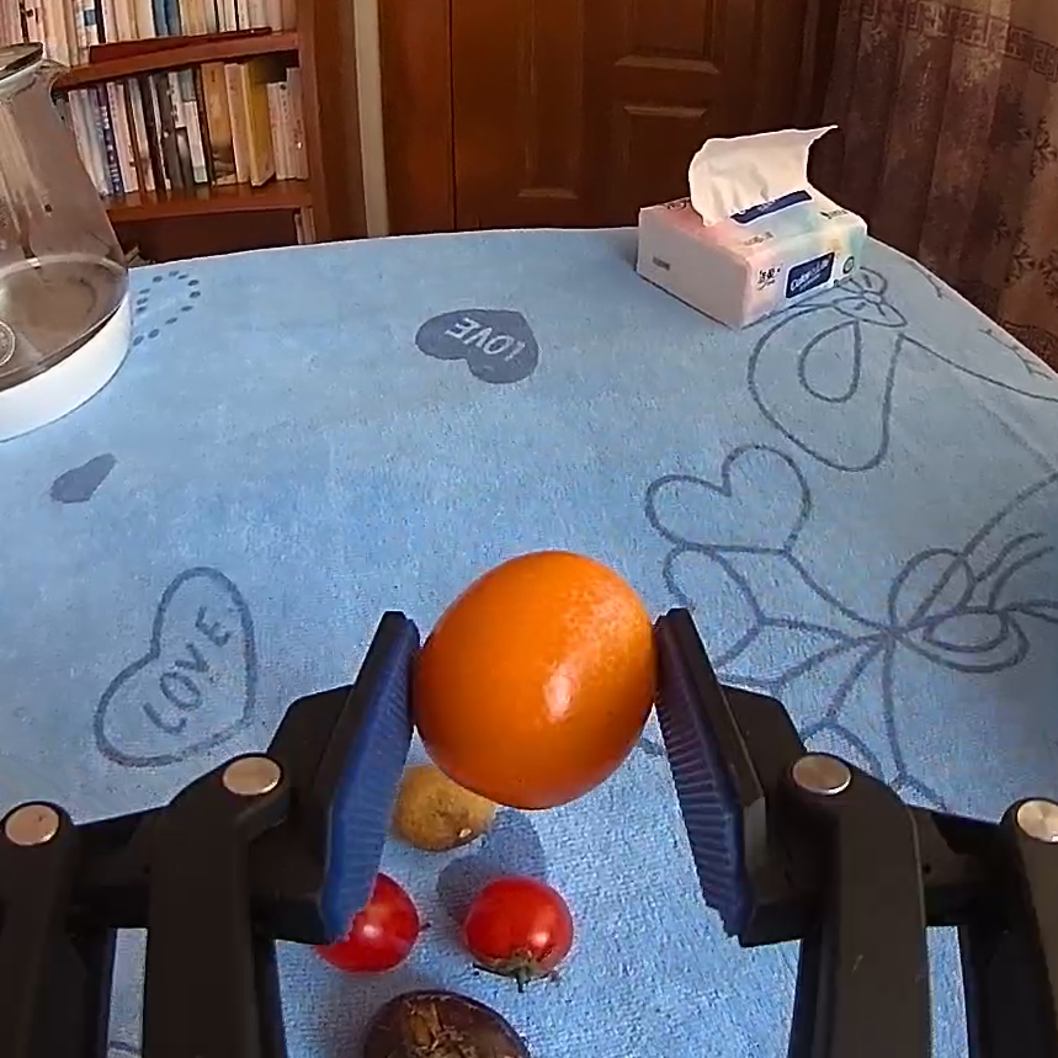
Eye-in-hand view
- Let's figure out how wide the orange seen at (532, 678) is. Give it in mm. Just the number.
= 35
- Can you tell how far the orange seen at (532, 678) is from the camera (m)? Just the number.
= 0.102
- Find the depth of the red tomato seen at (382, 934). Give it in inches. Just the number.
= 6.0
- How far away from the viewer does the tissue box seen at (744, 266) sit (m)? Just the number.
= 0.402
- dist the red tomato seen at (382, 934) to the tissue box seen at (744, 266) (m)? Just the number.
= 0.363
